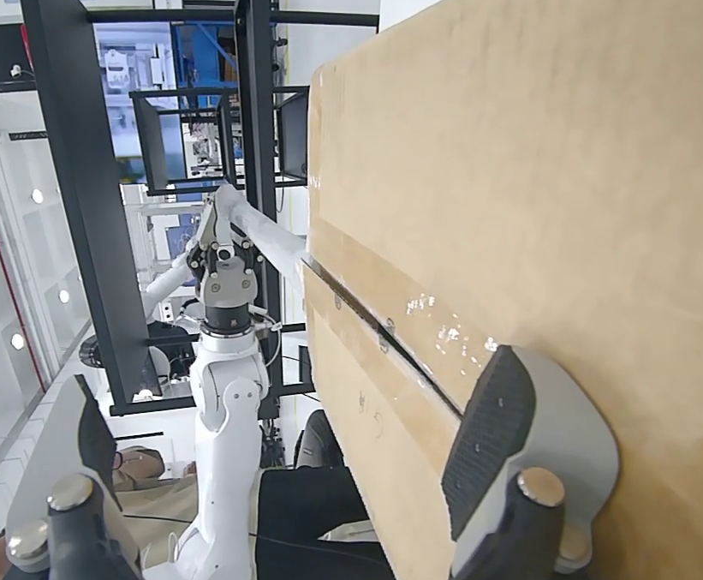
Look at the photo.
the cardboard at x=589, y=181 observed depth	3.3 in
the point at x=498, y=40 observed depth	4.1 in
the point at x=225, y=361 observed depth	21.1 in
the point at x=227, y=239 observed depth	20.3 in
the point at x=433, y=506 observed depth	6.3 in
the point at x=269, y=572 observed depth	29.7 in
